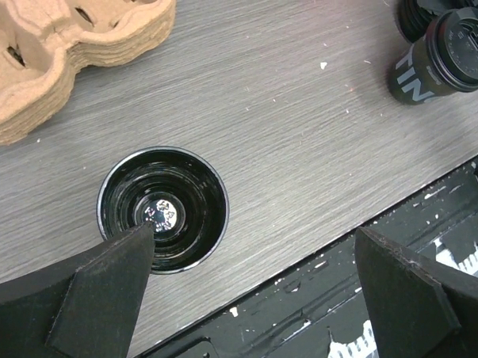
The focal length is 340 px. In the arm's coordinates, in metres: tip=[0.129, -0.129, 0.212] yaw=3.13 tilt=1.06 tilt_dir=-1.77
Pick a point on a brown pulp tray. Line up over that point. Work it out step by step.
Brown pulp tray: pixel (26, 64)
Where the gripper would land: (208, 238)
Error right in the picture ≈ -0.144 m
Error up in the picture ≈ 0.139 m
Picture right, in the arm's axes = (cos(yaw), sin(yaw)) = (cos(3.13), sin(3.13)) = (-1.000, 0.012)
Picture up, in the arm's axes = (-sin(yaw), cos(yaw)) = (-0.012, -1.000)
Move = error right · picture right + error up · picture up = -0.144 · (-1.000, 0.012) + 0.139 · (-0.012, -1.000) = (0.142, -0.141) m
New position = tip + move = (0.129, -0.129) + (0.142, -0.141) = (0.271, -0.270) m
Distance to move = √(0.142² + (-0.141)²) = 0.200 m
Lined up before the move (within 0.02 m)? 0.200 ≥ 0.02, so no
